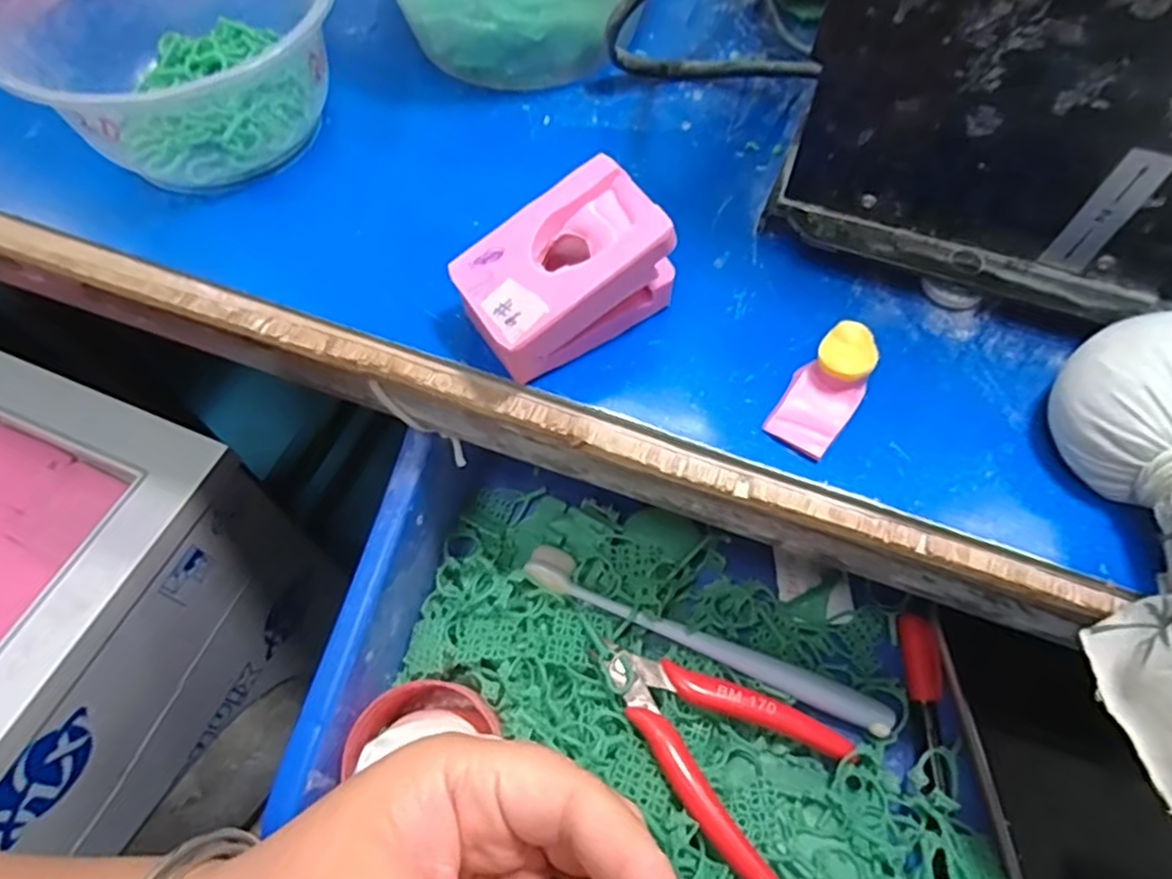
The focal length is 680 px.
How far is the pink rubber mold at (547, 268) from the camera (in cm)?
24.7
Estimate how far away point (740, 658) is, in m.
0.315
